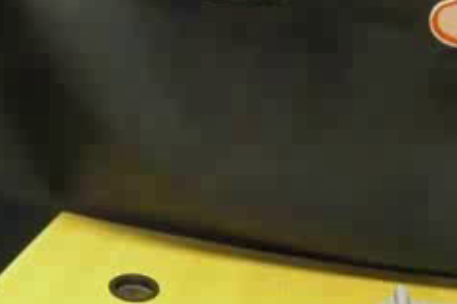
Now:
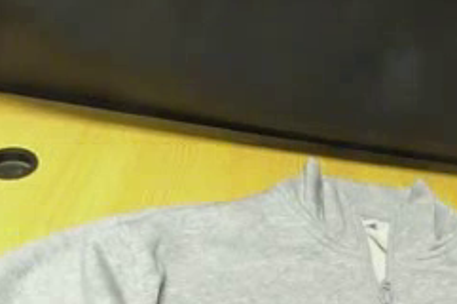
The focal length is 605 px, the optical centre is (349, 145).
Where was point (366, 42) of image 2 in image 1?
[449, 180]
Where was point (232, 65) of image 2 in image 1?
[332, 201]
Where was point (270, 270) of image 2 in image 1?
out of view
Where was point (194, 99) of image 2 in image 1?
[296, 230]
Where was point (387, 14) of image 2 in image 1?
out of view
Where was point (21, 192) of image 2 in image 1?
out of view
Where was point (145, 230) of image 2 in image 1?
out of view
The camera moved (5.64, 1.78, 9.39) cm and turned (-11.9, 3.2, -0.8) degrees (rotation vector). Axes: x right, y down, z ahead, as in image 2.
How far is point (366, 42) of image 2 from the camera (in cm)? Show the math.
In image 1: (449, 180)
Lens distortion: too large to triangulate
Estimated depth: about 56.7 cm
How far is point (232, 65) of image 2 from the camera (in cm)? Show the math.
In image 1: (332, 201)
Lens distortion: too large to triangulate
Estimated depth: about 57.4 cm
